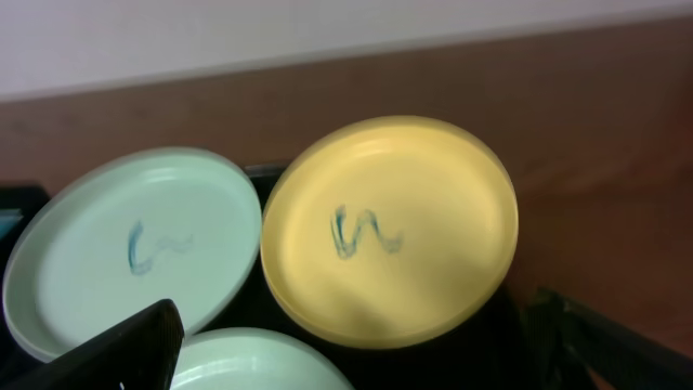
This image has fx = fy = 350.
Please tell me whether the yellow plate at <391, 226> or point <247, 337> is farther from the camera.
The yellow plate at <391, 226>
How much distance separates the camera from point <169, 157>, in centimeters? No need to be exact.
33 cm
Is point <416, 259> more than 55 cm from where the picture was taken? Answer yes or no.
No
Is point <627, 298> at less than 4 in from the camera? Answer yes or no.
No
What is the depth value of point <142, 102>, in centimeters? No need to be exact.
52 cm
